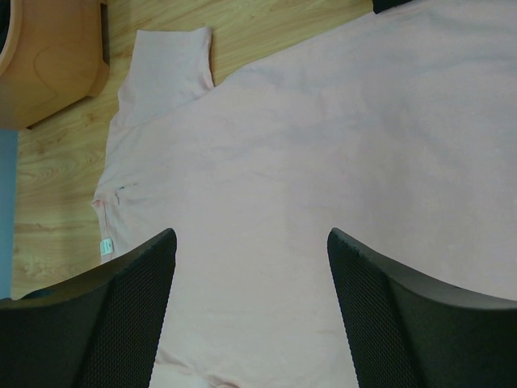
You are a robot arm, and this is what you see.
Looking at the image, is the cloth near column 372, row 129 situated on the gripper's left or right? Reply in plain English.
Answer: To reach the cloth near column 372, row 129, the hand has to go right.
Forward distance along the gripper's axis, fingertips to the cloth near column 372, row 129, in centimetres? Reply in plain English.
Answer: The forward distance from the fingertips along the tool axis to the cloth near column 372, row 129 is 19.8 cm.
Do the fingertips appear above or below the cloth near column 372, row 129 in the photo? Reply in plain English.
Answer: In the photo, the fingertips are below the cloth near column 372, row 129.
